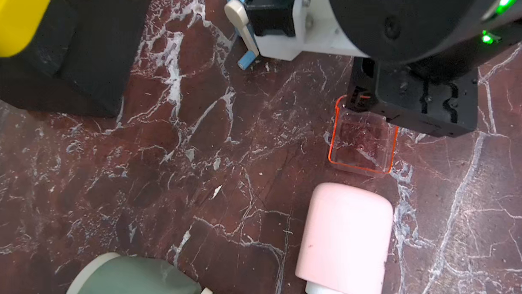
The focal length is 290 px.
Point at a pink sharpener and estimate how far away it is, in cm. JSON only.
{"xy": [350, 217], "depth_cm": 18.7}
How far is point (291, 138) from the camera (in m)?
0.296
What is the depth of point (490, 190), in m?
0.252
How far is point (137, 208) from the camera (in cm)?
29.6
